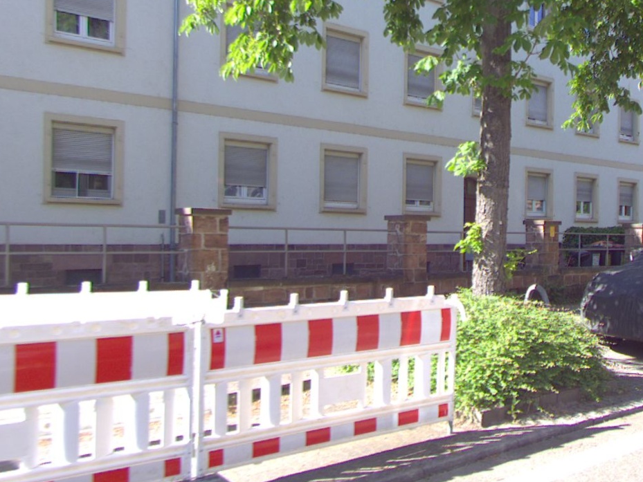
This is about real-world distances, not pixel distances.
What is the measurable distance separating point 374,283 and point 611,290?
370 centimetres

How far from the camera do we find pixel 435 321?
528 centimetres

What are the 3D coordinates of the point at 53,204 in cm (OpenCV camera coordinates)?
(-514, -69, 1402)

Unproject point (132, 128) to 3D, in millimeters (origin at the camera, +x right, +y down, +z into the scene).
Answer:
(-3876, -2271, 14820)

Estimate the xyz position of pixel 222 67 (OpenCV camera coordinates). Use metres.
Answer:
(-1.04, -1.80, 7.51)

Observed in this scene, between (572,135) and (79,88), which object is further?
(572,135)

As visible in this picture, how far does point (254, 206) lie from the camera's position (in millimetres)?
16396

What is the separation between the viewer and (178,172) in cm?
1537

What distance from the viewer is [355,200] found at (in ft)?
59.8

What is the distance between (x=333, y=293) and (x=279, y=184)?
6809 millimetres

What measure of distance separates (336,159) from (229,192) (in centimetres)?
312

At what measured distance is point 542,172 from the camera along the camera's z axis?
73.8 feet

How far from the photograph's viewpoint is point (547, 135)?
2235 centimetres

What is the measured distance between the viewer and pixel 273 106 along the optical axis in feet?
54.5

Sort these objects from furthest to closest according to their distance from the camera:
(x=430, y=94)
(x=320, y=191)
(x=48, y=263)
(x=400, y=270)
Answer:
1. (x=320, y=191)
2. (x=48, y=263)
3. (x=400, y=270)
4. (x=430, y=94)

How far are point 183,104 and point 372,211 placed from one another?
568 cm

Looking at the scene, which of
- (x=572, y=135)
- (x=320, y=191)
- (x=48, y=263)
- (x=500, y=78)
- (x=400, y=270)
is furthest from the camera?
(x=572, y=135)

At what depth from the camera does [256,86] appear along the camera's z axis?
1635 centimetres

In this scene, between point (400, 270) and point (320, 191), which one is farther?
point (320, 191)

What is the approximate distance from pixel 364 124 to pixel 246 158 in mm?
3510

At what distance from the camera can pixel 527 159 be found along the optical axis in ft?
71.4

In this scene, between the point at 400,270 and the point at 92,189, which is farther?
the point at 92,189

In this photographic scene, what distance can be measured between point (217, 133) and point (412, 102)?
5.96 meters
